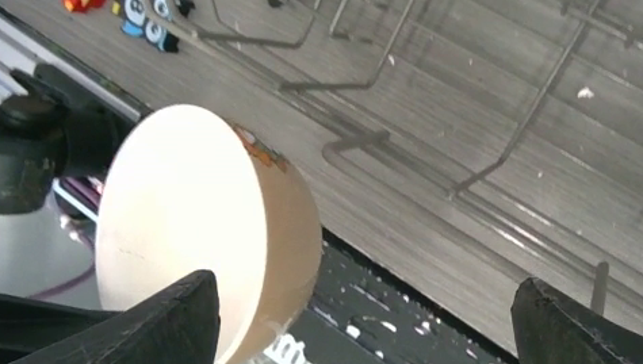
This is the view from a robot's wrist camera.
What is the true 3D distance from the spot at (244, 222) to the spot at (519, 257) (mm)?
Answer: approximately 236 mm
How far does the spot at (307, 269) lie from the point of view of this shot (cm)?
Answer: approximately 23.2 cm
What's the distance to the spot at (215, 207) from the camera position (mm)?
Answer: approximately 281 mm
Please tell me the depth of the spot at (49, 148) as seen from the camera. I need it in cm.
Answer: approximately 48.1 cm
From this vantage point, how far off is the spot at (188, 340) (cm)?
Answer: approximately 12.5 cm
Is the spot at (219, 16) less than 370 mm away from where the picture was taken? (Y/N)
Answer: N
